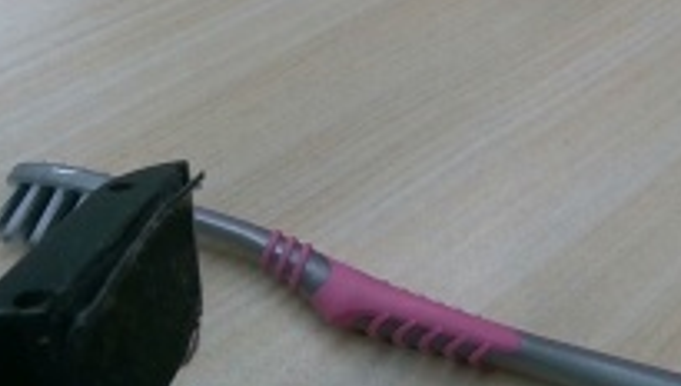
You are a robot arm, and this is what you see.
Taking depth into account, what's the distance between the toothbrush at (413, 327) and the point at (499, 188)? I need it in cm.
About 4.1 cm.

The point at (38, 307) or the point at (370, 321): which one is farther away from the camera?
The point at (370, 321).

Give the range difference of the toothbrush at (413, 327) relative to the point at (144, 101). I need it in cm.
About -3.7 cm.

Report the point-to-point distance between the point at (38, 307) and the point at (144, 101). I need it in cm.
About 11.3 cm.

